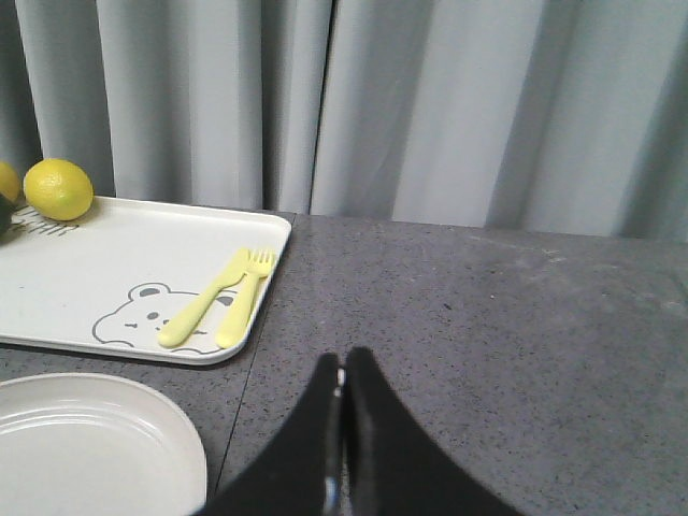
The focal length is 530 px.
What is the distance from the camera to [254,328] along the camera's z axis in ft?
1.49

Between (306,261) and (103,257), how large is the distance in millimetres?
204

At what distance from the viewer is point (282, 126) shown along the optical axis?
0.65m

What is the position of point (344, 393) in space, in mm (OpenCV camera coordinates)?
(1, 26, 93)

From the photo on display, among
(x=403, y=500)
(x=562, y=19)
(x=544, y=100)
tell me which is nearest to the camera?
(x=403, y=500)

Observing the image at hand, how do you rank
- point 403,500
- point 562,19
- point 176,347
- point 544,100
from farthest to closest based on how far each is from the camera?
point 544,100 > point 562,19 > point 176,347 > point 403,500

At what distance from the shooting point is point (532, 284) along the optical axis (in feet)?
1.83

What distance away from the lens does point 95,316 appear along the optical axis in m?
0.45

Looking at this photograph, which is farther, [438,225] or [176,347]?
[438,225]

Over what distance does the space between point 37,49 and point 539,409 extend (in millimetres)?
642

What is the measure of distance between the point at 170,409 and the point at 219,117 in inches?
15.54

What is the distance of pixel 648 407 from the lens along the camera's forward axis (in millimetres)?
404

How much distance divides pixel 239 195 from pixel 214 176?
4.0 centimetres

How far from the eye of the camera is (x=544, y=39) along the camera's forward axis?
590mm

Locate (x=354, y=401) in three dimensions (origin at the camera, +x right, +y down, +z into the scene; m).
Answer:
(0.002, 0.027, 0.090)

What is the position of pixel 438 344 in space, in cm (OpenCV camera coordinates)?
(8.3, 8.5, 45.4)

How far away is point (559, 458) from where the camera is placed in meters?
0.35

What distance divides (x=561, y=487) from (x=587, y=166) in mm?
449

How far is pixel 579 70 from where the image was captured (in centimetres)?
62.5

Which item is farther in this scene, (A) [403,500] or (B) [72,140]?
(B) [72,140]

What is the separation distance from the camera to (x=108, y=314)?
45.1 centimetres

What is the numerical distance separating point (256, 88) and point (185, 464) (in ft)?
1.44

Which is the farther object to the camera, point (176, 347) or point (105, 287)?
point (105, 287)
